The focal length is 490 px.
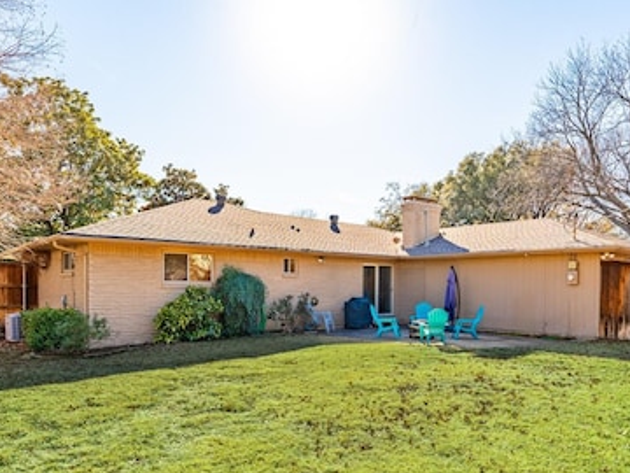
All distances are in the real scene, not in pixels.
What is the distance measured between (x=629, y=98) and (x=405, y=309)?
45.8 feet

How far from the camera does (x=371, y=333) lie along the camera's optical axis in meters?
13.6

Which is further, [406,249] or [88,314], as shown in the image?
[406,249]

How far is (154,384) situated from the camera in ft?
24.1

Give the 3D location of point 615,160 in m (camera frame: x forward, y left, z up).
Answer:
(21.60, -13.50, 3.34)

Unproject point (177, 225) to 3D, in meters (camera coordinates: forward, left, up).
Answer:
(13.29, 3.52, 0.21)

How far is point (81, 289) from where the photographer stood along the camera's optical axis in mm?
11588

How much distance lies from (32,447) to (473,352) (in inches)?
307

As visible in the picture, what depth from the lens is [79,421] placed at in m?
5.60

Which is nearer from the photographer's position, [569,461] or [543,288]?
[569,461]

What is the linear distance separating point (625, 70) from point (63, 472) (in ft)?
80.5

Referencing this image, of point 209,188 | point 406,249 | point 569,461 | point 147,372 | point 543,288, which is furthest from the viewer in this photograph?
point 209,188

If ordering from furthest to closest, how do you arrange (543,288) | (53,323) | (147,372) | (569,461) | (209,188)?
1. (209,188)
2. (543,288)
3. (53,323)
4. (147,372)
5. (569,461)

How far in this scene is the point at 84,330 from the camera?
10662mm

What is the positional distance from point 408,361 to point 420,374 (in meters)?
1.02

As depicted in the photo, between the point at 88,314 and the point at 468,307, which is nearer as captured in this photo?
the point at 88,314

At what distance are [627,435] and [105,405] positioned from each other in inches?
240

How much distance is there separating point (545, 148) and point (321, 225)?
12408mm

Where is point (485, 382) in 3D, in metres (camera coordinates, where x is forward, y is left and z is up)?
(7.08, -2.59, -2.23)

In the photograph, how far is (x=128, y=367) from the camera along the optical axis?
28.9 ft

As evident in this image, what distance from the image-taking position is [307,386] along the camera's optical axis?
7027 mm

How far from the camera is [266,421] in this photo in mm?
5495

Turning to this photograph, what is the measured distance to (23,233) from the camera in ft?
61.4
